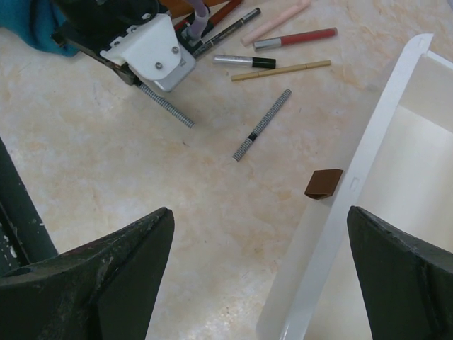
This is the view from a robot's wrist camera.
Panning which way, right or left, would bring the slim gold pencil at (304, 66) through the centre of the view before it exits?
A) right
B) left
A
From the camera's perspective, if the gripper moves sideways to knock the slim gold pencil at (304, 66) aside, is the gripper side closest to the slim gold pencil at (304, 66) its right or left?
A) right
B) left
A
